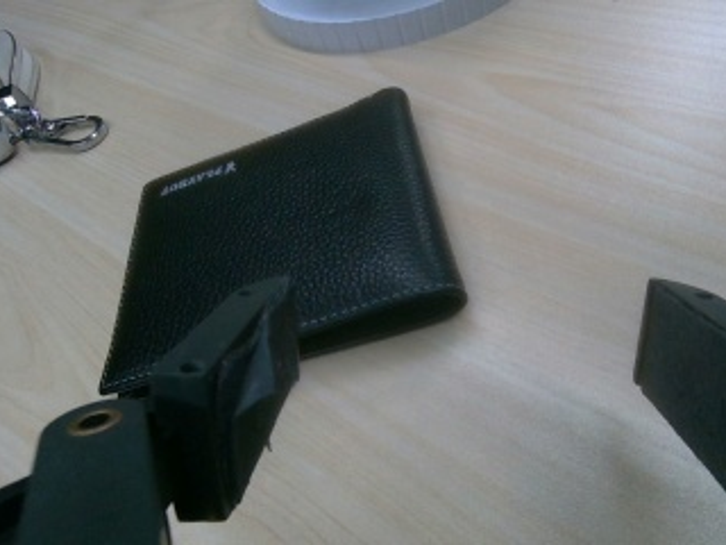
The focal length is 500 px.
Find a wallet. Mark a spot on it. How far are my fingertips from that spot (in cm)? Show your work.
Where the fingertips would meet: at (460, 301), depth ≈ 11.2 cm
Wallet: at (309, 207), depth ≈ 17.1 cm
Forward = object depth − fingertip depth = 17.1 − 11.2 = 5.9 cm
Right of the fingertips ≈ -4.8 cm
Down from the fingertips ≈ -2.9 cm
Total distance = √(forward² + right² + down²) = √(5.9² + (-4.8)² + (-2.9)²) = 8.1 cm
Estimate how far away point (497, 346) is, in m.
0.15
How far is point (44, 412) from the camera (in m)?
0.17
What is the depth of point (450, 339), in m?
0.15
